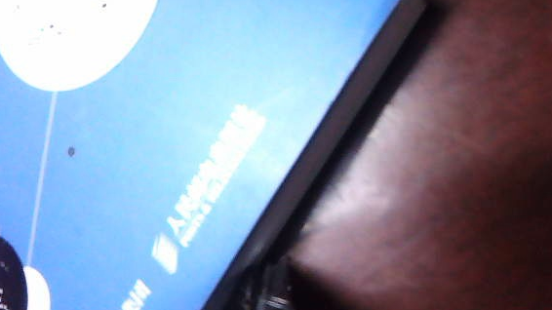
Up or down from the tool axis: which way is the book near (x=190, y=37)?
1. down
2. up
2
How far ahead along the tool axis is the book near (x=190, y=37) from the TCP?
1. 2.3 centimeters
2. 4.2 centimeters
1
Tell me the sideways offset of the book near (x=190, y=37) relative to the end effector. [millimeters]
Left: 14 millimeters.
